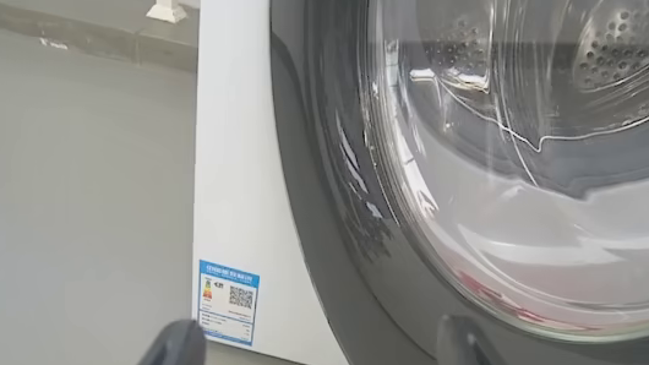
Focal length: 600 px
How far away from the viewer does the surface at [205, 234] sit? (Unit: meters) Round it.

0.61 meters

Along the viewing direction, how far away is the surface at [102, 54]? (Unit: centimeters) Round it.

128 centimeters

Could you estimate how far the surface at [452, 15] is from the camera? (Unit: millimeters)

481 millimeters

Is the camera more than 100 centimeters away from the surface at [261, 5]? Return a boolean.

False

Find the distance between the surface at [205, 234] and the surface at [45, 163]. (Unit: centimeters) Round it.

49 centimeters

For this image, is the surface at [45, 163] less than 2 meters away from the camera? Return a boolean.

True

